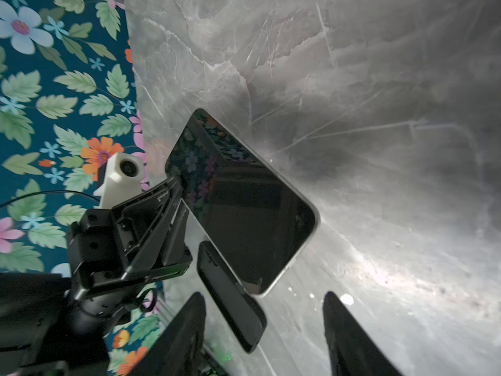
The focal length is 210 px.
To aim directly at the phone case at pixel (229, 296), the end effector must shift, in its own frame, down.
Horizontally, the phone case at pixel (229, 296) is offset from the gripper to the left.
